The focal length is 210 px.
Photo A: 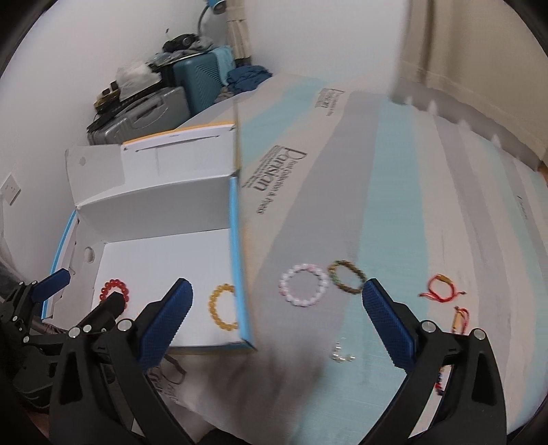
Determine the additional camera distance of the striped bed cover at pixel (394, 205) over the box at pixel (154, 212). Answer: 10.4 cm farther.
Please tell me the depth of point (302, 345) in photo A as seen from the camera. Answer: Depth: 25.8 cm.
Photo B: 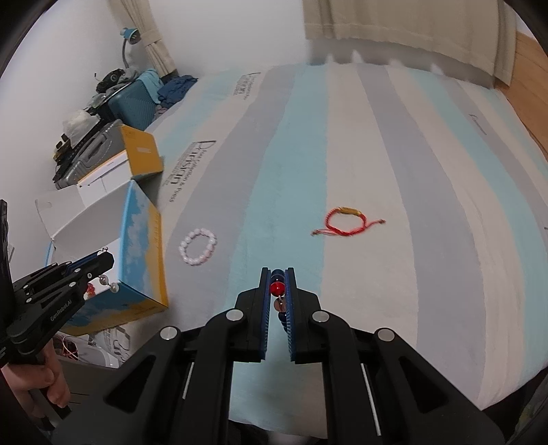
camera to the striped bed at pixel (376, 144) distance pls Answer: I'd estimate 46.1 cm.
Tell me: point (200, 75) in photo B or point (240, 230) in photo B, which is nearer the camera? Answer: Pretty sure it's point (240, 230) in photo B.
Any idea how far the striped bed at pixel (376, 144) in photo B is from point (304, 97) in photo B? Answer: The distance is about 36.8 cm.
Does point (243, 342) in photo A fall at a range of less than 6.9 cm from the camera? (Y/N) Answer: N
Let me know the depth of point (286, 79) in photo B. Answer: 78.9 cm from the camera.
